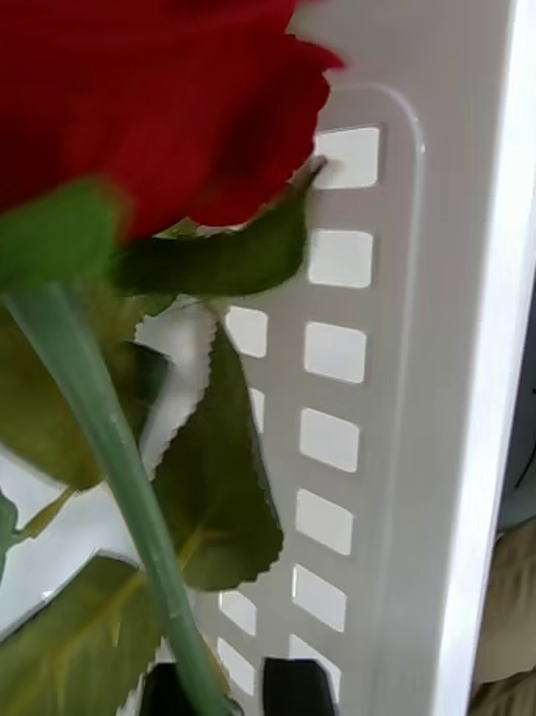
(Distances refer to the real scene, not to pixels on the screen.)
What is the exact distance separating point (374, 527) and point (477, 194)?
0.080 m

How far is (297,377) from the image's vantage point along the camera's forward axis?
0.548 ft

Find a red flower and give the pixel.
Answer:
[61,61]

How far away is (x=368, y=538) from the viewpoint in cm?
15.4

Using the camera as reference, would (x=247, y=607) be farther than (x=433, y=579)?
Yes

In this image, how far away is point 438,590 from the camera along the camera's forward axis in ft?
0.451

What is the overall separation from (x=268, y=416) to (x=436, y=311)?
0.214ft

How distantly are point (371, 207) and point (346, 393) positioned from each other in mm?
45

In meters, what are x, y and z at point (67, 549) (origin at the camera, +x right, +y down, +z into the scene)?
(-0.067, 0.064, 0.200)

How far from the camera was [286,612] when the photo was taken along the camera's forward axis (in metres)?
0.184

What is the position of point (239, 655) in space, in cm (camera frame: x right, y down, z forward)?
(-1.0, 10.2, 20.8)

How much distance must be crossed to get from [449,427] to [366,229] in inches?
1.87

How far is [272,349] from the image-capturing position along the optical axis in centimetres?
17.3

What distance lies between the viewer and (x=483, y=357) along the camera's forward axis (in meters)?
0.125

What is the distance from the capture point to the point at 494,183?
11.7 cm

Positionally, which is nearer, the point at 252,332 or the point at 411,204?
the point at 411,204

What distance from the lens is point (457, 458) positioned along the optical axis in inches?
5.11
